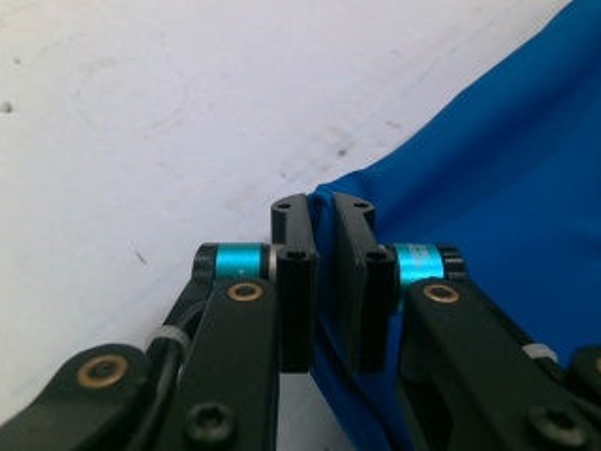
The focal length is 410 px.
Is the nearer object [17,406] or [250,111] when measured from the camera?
[17,406]

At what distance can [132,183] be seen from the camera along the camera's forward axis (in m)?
0.163

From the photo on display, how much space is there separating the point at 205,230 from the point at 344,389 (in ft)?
0.267

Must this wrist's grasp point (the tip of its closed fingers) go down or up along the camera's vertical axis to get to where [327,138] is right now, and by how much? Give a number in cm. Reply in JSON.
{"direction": "up", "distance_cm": 4.2}

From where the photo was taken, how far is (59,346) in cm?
12.7

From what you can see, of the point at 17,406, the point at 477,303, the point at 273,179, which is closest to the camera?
the point at 477,303

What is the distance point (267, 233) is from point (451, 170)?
3.01 inches

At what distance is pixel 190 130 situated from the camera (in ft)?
0.594

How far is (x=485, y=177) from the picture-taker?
0.168 meters

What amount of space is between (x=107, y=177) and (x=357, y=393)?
127mm

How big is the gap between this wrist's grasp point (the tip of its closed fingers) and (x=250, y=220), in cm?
5.4

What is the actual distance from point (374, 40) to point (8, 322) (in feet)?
0.714

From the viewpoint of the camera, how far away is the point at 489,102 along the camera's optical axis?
0.176 meters

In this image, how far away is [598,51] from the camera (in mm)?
202

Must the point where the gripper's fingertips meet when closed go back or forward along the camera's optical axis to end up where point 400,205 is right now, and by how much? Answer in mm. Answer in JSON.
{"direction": "forward", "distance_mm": 42}

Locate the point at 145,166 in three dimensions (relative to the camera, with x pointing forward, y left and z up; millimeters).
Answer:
(168, 65, 25)

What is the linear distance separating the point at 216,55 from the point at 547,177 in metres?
0.165

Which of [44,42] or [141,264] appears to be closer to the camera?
[141,264]

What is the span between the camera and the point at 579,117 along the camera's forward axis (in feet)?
0.626

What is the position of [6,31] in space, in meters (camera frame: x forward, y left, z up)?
(0.205, 0.154, 0.102)

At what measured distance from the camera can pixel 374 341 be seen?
8.8 centimetres

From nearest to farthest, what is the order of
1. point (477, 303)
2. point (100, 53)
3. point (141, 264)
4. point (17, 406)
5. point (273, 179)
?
point (477, 303)
point (17, 406)
point (141, 264)
point (273, 179)
point (100, 53)

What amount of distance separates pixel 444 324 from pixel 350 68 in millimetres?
179

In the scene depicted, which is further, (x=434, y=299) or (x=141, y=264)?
(x=141, y=264)

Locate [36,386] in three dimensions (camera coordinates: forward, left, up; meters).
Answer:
(0.121, 0.081, -0.049)

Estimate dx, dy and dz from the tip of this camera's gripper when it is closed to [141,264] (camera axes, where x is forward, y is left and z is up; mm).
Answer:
(34, 63, -12)

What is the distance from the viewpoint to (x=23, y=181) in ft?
0.520
